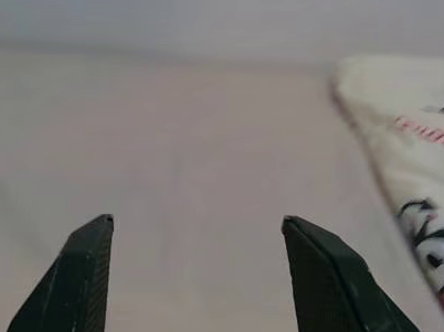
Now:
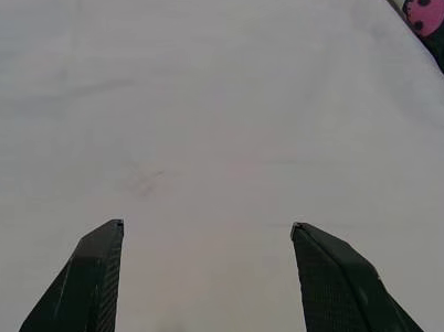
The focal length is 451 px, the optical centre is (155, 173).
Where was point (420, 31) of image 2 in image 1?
out of view
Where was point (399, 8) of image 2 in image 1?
[434, 287]
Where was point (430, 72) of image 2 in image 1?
out of view
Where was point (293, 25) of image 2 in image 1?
hidden
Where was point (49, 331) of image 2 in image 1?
on the gripper
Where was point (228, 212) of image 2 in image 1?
out of view
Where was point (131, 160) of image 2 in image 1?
out of view
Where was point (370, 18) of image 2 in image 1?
[411, 301]
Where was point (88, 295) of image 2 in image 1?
on the gripper
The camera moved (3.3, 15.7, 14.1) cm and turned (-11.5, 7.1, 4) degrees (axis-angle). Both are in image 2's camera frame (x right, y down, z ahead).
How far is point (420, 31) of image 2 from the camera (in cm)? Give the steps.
Same point in image 1: out of view, so can't triangulate
Depth by eye ≈ 38.6 cm
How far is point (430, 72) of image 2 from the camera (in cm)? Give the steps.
Same point in image 1: out of view, so can't triangulate
Depth by eye ≈ 35.6 cm
